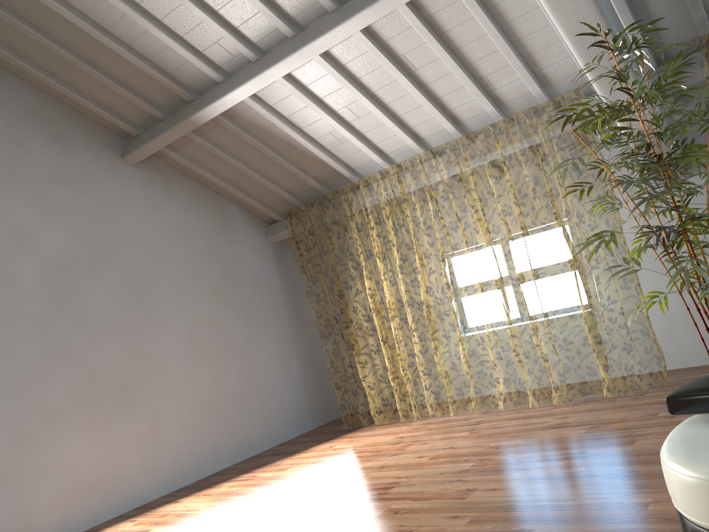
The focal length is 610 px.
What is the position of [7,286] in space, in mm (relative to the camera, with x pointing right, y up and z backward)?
(-2815, -166, -4988)

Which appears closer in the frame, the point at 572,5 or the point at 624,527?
the point at 624,527

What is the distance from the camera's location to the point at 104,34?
497 cm

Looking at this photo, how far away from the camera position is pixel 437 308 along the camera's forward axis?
15031mm

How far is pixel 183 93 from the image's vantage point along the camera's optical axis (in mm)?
5523

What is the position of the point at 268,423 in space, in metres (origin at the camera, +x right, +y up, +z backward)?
(-0.95, -1.75, -6.83)

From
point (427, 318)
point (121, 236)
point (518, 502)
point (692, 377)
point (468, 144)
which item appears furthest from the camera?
point (427, 318)

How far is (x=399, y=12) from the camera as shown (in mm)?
4694

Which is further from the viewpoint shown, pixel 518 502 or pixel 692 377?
pixel 692 377

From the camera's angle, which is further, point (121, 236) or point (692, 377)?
point (121, 236)

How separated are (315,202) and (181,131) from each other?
1092cm

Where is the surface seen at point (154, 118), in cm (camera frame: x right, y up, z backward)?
(-195, 143, -597)

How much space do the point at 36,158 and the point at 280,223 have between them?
9.21ft

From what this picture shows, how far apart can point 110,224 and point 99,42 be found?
1.67 m

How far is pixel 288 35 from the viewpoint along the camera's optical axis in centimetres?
487

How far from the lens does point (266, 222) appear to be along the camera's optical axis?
25.0ft

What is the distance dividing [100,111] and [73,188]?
30.8 inches

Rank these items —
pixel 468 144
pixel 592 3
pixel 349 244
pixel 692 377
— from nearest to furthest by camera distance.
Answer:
pixel 592 3 < pixel 692 377 < pixel 468 144 < pixel 349 244

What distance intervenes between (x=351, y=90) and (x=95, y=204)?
264cm

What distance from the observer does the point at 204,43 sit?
5.06 metres

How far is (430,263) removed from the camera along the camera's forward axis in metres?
15.0

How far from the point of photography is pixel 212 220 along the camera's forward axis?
22.7 ft

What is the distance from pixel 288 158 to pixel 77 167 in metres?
2.03
